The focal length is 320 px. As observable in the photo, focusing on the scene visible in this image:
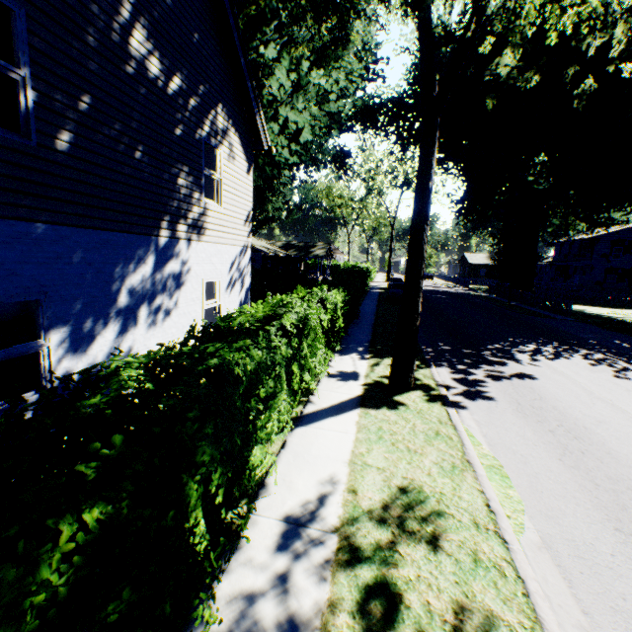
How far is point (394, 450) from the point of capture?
543 centimetres

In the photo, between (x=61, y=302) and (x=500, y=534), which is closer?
(x=500, y=534)

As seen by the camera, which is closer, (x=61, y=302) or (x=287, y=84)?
(x=61, y=302)

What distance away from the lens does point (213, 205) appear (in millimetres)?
8516

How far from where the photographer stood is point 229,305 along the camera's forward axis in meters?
9.99

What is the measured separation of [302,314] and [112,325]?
3552mm

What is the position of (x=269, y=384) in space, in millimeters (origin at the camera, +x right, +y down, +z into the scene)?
(-703, 1028, 4734)

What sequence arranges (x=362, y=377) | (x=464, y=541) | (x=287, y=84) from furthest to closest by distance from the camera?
(x=287, y=84) > (x=362, y=377) > (x=464, y=541)

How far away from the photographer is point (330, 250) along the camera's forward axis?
53000mm

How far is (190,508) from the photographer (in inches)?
91.2

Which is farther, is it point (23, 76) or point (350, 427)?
point (350, 427)

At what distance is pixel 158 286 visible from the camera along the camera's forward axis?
22.1ft

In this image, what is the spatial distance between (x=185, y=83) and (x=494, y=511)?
31.9 ft

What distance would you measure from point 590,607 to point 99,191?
8.25 meters

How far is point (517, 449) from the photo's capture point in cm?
590

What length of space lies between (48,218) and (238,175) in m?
6.24

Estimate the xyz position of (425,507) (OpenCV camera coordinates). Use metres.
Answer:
(1.45, 2.54, 4.20)

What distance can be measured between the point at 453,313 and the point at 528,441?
17.8m

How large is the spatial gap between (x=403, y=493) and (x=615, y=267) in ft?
171

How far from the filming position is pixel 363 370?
368 inches

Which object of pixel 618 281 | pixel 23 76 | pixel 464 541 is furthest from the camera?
pixel 618 281

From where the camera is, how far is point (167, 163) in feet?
21.8

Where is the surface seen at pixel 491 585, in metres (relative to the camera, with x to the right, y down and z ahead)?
(1.78, 2.74, 3.22)
